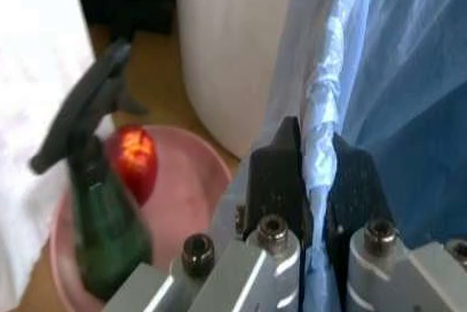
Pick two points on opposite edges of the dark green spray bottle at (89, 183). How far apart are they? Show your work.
Physical size ≈ 19.1 cm
Edges: (85, 74), (94, 294)
Apparent size = sqrt((94 - 85)^2 + (294 - 74)^2) = 220 px
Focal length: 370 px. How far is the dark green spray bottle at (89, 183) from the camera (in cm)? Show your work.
Depth = focal length * physical size / apparent size = 370 * 19.1 / 220 = 32.1 cm
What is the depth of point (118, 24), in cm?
58.7
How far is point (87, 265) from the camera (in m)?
0.355
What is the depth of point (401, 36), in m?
0.191
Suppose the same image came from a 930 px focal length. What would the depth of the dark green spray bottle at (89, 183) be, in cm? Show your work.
Depth = focal length * physical size / apparent size = 930 * 19.1 / 220 = 80.7 cm
